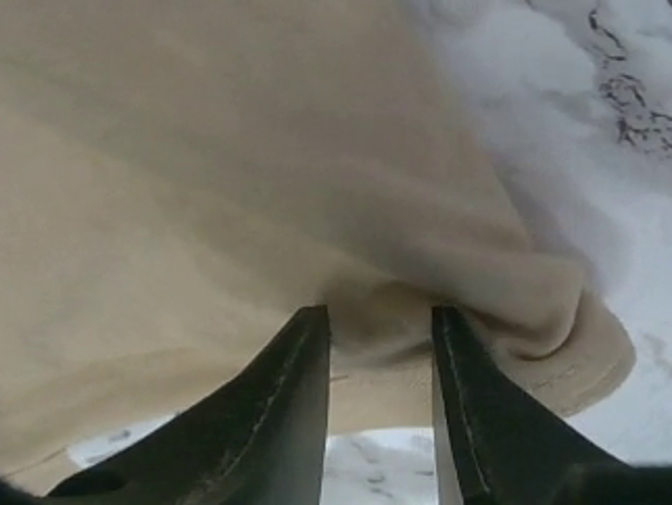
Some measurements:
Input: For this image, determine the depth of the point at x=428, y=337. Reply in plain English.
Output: The point at x=428, y=337 lies at roughly 0.167 meters from the camera.
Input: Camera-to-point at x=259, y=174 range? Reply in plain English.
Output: The point at x=259, y=174 appears at a camera distance of 0.149 meters.
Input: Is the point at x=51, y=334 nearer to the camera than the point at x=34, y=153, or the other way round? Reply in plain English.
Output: Between the point at x=34, y=153 and the point at x=51, y=334, the one more in the foreground is the point at x=34, y=153.
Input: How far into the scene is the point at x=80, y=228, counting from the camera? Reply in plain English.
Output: Looking through the camera, the point at x=80, y=228 is about 0.162 meters away.
